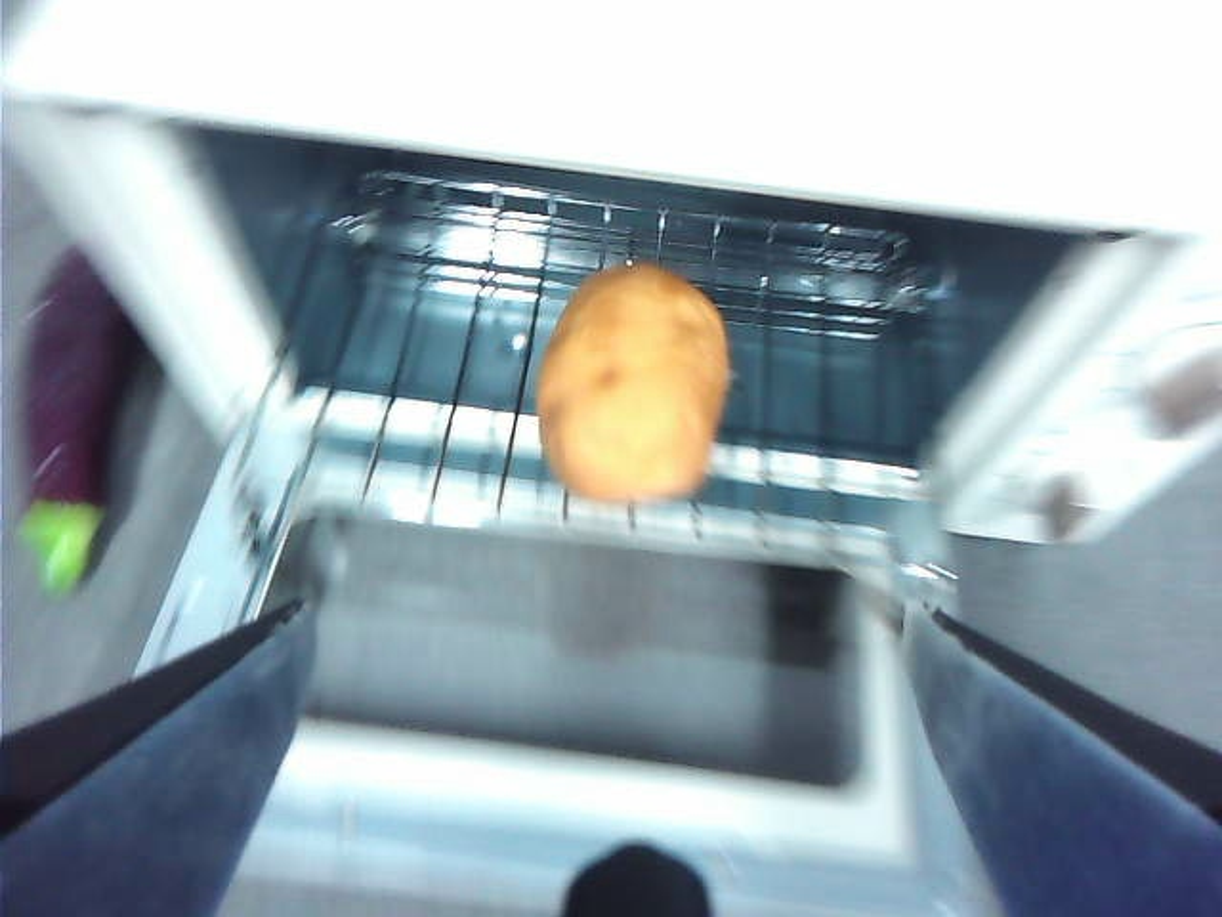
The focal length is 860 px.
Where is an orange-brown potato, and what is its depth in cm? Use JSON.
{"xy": [631, 381], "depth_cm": 25.9}
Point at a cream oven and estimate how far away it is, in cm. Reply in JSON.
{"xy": [573, 79], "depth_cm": 21.9}
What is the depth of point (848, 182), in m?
0.213
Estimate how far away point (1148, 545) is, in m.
0.402
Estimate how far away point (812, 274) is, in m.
0.391
